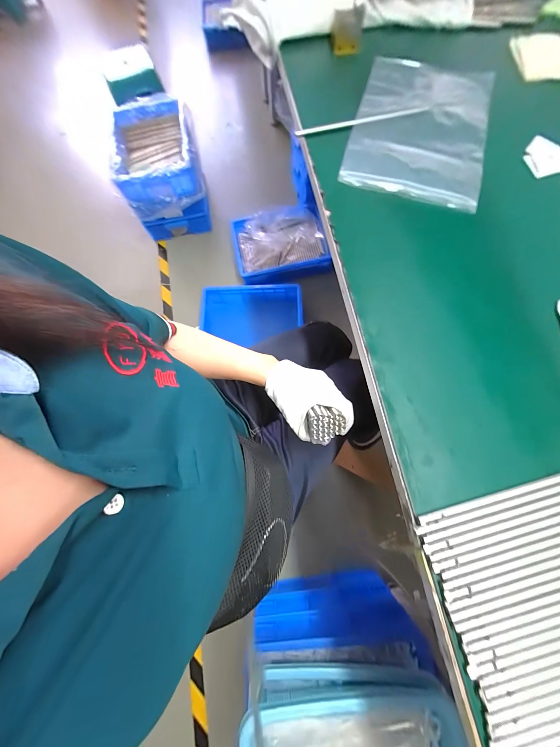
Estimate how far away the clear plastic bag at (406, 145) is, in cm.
41.3
